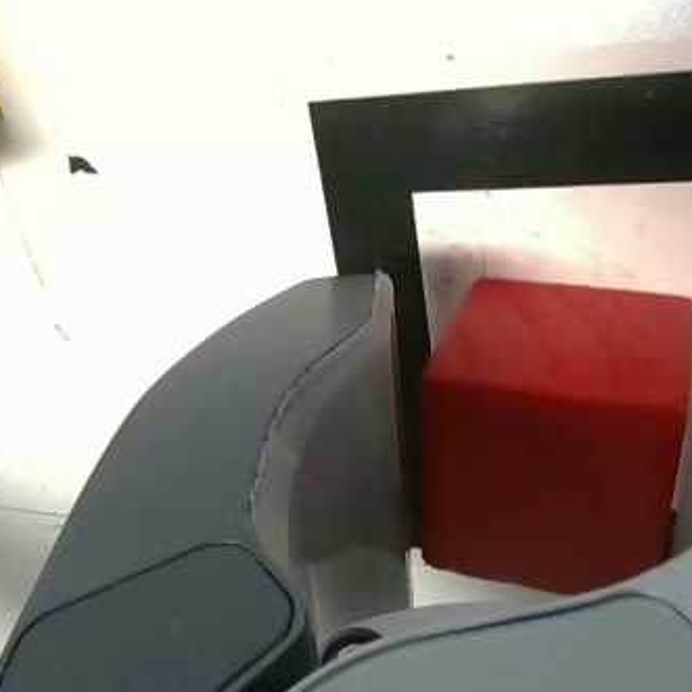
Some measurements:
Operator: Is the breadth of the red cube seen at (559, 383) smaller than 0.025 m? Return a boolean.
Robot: False
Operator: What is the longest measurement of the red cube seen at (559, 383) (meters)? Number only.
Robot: 0.054
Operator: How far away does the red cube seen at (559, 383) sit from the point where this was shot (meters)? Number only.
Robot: 0.124
